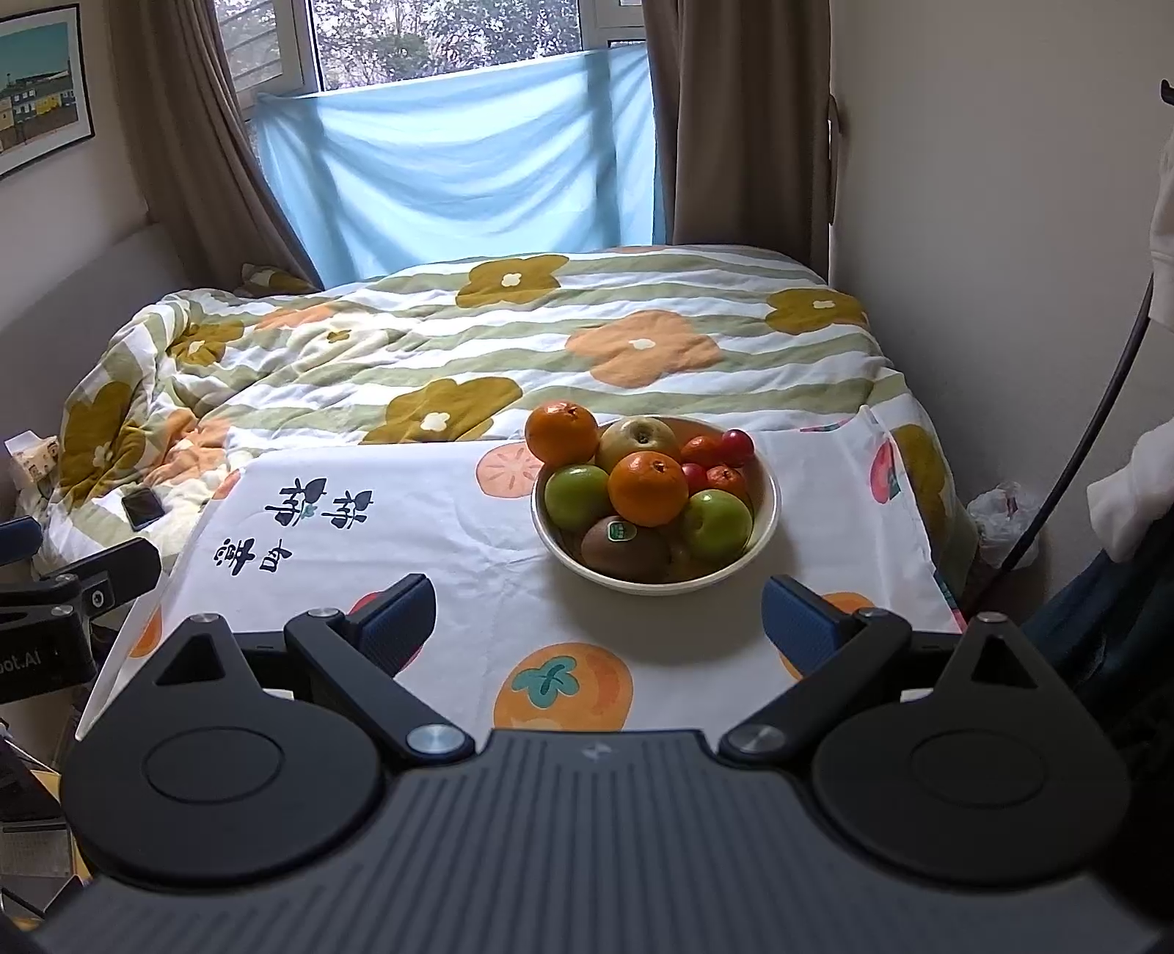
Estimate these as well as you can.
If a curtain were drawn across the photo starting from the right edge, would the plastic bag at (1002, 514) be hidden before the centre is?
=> yes
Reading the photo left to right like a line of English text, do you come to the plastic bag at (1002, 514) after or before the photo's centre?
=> after
